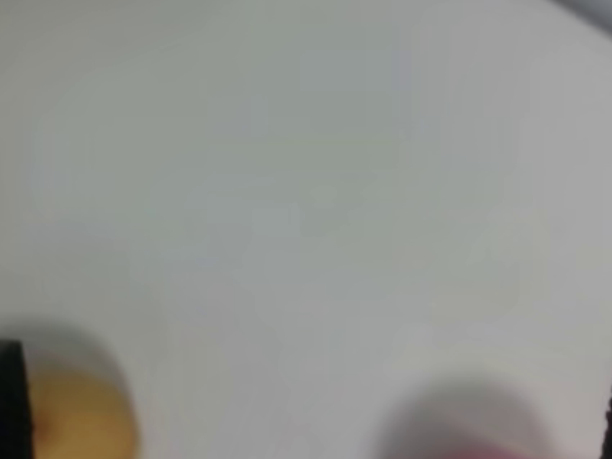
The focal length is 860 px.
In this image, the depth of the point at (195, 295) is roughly 37.7 cm.
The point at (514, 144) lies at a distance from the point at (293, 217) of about 11.0 cm.
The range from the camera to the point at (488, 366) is 39.6 cm.
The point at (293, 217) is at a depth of 38.6 cm.
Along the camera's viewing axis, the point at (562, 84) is 41.0 cm out.
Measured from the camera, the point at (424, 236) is 39.5 cm away.
